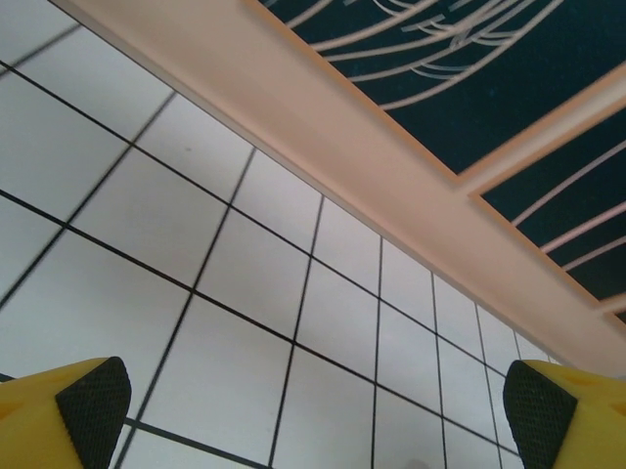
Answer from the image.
Input: Does the spot at column 606, row 71 lie farther from the camera than the spot at column 557, row 251?
Output: no
Input: If I'm looking through this camera, how far away is the spot at column 296, row 276? Answer in inches. No need to be exact. Tell me briefly.
Output: Close to 15 in.
Input: Check which of the spot at column 375, row 193 and the spot at column 367, row 117 is farther from the camera. Tell me briefly.
Output: It's the spot at column 375, row 193.
Input: I want the one farther from the camera, the spot at column 561, row 274 or the spot at column 562, row 339. Tell me briefly.
Output: That would be the spot at column 562, row 339.
